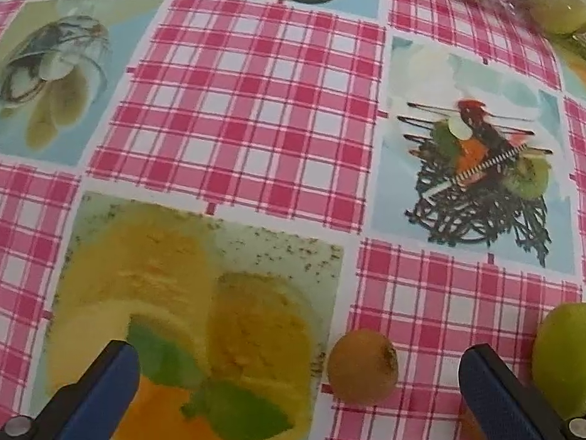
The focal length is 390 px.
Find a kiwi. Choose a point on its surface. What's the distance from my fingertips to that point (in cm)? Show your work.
Where the fingertips would meet: at (295, 330), depth ~ 13.1 cm
Kiwi: at (363, 367), depth ~ 12.0 cm
Forward = object depth - fingertip depth = 12.0 - 13.1 = -1.1 cm
Right of the fingertips ~ 2.2 cm
Down from the fingertips ~ 1.0 cm
Straight-line distance = sqrt(forward**2 + right**2 + down**2) = sqrt((-1.1)**2 + 2.2**2 + 1.0**2) = 2.7 cm
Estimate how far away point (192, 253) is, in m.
0.146
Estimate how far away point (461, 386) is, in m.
0.105
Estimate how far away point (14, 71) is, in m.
0.167
